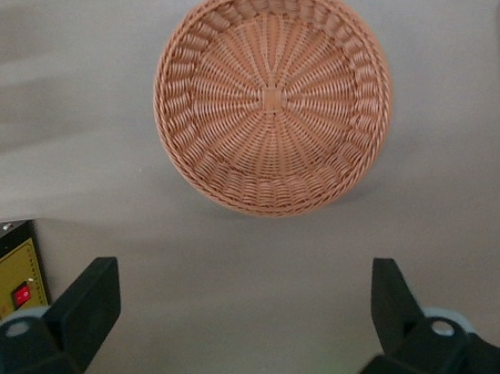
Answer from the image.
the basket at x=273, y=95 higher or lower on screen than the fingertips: higher
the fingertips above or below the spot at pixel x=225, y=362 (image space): above
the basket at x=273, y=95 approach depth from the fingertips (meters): 0.415
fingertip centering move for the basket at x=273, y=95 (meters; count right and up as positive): [+0.004, +0.026]
